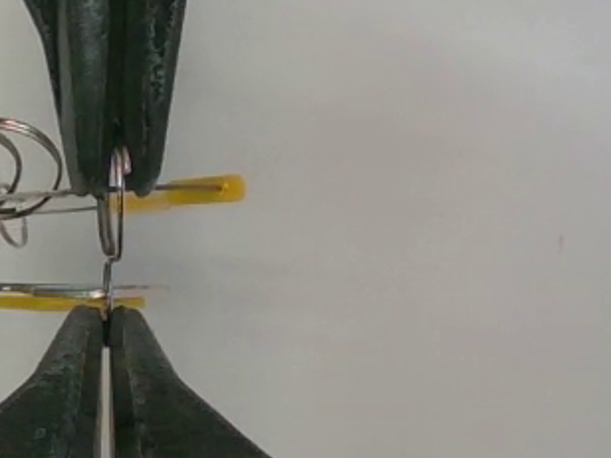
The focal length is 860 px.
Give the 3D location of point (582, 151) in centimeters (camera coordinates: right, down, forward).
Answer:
(17.8, -5.2, 62.1)

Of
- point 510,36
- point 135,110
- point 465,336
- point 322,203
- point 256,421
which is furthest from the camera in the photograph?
point 510,36

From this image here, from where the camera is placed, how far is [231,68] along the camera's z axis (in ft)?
1.418

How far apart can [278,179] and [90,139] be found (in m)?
0.327

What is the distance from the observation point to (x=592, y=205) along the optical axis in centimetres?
62.5

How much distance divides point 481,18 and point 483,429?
250 mm

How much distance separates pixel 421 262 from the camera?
0.515m

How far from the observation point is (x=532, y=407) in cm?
57.2

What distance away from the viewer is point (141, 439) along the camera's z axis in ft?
0.288

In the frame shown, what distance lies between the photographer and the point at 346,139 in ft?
1.579

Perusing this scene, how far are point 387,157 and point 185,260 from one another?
149 mm

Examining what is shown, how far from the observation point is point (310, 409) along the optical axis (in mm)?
453

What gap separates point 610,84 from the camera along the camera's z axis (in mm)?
648

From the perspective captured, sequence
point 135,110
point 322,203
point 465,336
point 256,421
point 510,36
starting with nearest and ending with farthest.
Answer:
point 135,110 → point 256,421 → point 322,203 → point 465,336 → point 510,36

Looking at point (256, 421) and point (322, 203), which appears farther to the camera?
point (322, 203)

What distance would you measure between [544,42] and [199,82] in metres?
0.277

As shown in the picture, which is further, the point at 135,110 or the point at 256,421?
the point at 256,421

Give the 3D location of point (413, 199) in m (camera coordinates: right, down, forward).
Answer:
(0.058, -0.017, 0.513)

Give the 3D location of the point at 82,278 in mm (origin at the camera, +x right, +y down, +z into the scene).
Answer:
(-99, 22, 369)

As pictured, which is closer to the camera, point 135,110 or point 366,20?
point 135,110

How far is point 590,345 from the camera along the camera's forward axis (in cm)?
61.5

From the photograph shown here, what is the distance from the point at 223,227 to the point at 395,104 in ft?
0.463

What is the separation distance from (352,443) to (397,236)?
11.7 centimetres
